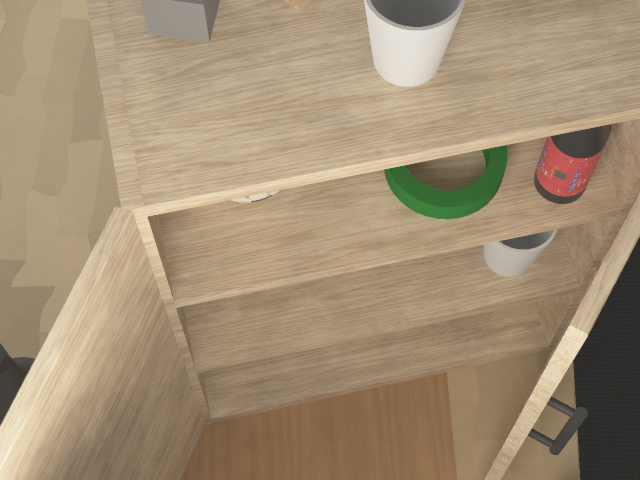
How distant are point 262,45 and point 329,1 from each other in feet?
0.213

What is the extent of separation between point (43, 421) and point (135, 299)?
14.0 cm

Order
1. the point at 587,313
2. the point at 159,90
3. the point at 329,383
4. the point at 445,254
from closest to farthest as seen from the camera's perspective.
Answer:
the point at 587,313
the point at 159,90
the point at 445,254
the point at 329,383

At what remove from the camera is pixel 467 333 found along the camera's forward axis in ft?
4.430

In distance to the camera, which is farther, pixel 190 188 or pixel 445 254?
pixel 445 254

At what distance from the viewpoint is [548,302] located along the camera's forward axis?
1.306 metres

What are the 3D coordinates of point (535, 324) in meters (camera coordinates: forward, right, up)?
(1.355, 0.252, -0.099)

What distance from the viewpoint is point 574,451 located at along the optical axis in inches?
51.56

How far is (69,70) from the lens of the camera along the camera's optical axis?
4.999 ft

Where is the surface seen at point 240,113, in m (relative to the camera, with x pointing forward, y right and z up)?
(0.849, -0.058, 0.093)

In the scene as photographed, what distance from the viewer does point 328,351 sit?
4.401 feet

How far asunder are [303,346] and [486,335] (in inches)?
11.23

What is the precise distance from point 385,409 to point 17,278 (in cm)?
47.0

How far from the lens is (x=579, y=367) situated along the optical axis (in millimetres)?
2314

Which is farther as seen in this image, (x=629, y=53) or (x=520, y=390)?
(x=520, y=390)

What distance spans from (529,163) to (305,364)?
420 millimetres

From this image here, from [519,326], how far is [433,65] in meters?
0.584

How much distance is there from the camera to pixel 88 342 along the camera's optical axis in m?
0.821

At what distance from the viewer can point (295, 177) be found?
0.828 meters

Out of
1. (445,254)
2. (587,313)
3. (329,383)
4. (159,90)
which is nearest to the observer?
(587,313)

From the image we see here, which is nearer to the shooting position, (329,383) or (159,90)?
(159,90)

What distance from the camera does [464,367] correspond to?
1.346 metres

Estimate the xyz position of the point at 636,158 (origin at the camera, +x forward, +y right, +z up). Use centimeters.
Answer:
(95.7, 26.2, 6.7)
